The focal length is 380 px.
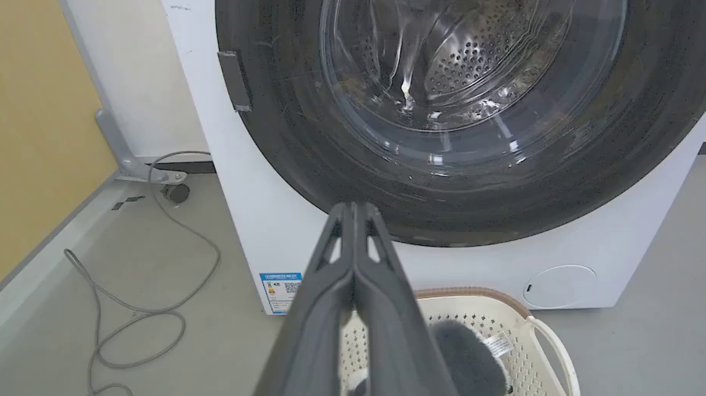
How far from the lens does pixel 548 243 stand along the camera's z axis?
54.4cm

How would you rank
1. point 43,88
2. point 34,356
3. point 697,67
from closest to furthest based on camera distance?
point 697,67
point 34,356
point 43,88

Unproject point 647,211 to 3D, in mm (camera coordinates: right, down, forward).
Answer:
(406, 18, 498)

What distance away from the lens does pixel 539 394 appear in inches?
18.15

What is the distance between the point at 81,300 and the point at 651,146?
3.400 ft

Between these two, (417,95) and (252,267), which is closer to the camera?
(417,95)

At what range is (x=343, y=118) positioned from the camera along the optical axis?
1.468ft

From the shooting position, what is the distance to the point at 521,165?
440mm

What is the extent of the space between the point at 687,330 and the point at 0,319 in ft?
4.292

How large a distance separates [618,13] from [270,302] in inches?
24.77

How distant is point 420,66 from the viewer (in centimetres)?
44.4

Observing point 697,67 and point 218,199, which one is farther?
point 218,199

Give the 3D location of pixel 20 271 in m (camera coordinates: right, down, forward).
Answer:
(-0.721, 0.160, 0.803)

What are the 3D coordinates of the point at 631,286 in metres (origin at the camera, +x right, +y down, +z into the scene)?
(0.534, 0.172, 0.698)

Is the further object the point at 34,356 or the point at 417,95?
the point at 34,356

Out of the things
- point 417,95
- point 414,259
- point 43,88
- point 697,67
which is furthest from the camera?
point 43,88

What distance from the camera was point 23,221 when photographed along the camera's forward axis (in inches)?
31.49

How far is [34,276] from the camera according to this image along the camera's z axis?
0.833 meters

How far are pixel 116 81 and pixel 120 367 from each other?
738 millimetres

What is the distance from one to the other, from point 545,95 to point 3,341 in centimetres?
106.4

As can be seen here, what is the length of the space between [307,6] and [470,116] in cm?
23.5

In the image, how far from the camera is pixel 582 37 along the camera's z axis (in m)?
0.387

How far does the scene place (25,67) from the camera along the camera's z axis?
2.581 ft
